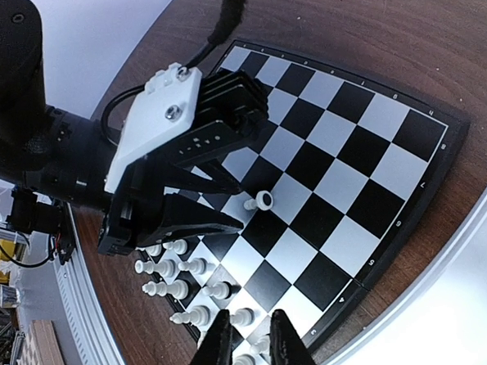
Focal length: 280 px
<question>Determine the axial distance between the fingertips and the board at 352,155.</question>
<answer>12.4 centimeters</answer>
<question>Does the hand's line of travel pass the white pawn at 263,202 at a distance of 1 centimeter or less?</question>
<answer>No</answer>
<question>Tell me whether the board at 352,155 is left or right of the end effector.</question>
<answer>Right</answer>
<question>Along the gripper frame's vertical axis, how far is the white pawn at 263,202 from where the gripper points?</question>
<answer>Down by 2.3 centimeters</answer>
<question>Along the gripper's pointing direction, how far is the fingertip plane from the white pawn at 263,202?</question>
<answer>13.2 centimeters</answer>
